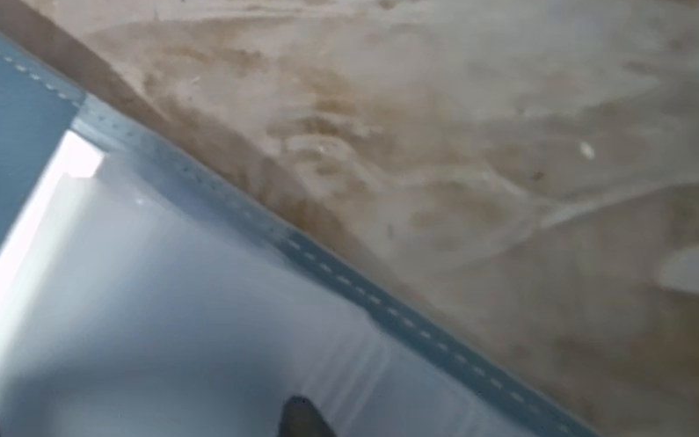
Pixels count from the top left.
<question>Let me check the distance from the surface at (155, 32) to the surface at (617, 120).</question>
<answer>It comes to 0.076 metres.</answer>
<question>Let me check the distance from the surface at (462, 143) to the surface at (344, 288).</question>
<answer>It comes to 0.030 metres.</answer>
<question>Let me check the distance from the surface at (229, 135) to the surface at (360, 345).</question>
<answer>It comes to 0.039 metres.</answer>
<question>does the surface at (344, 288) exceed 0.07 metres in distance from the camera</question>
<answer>Yes</answer>
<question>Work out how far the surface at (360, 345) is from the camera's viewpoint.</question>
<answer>I'd say 0.111 metres.</answer>
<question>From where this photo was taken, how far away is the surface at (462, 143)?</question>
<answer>Its depth is about 0.110 metres.</answer>
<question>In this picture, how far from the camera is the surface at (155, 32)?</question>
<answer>Close to 0.102 metres.</answer>
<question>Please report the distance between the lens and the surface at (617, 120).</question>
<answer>About 0.112 metres from the camera.</answer>
